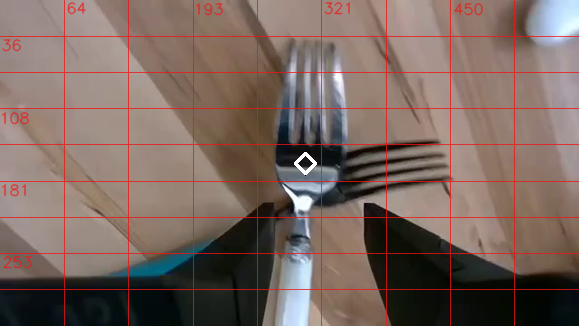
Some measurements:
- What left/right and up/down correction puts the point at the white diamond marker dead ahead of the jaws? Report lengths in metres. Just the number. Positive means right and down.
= [-0.007, -0.019]
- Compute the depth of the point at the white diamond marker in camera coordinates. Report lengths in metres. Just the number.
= 0.106
